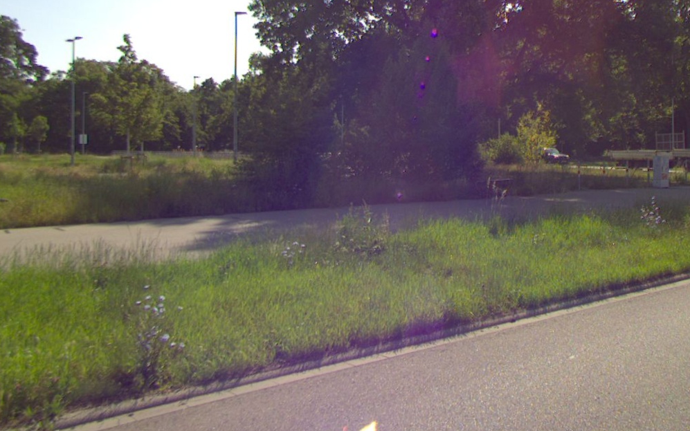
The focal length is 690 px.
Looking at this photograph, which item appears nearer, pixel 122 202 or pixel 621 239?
pixel 621 239

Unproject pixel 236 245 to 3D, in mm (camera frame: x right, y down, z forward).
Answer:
(-1187, 305, 7836)

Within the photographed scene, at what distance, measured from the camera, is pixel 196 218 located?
12757mm

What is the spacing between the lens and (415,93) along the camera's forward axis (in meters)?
18.4

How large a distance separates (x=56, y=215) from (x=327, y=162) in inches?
232

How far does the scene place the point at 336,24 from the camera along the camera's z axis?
30791 mm

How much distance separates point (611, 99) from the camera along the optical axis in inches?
1390

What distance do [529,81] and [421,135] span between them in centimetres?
1898

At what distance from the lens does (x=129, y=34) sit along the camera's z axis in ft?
110

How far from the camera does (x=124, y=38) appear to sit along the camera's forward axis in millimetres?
33152

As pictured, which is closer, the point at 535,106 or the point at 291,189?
the point at 291,189

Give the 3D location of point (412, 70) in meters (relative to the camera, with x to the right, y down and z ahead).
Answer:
(1.84, -3.84, 18.51)

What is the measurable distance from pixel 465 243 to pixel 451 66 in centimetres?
1090

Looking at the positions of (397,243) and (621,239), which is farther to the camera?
(621,239)

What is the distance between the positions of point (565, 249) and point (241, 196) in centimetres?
745

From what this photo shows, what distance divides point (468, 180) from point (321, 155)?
523 cm

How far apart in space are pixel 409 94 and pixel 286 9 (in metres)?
14.5

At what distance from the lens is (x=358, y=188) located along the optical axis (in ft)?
53.1

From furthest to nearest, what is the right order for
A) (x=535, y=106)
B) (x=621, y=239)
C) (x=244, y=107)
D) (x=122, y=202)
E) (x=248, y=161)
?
(x=535, y=106), (x=244, y=107), (x=248, y=161), (x=122, y=202), (x=621, y=239)

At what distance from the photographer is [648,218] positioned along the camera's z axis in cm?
1106

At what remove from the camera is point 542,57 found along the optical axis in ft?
115

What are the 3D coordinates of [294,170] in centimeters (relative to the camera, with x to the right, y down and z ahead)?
(-112, -98, 1559)

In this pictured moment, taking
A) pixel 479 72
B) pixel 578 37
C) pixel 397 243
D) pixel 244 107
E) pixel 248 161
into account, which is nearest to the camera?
pixel 397 243
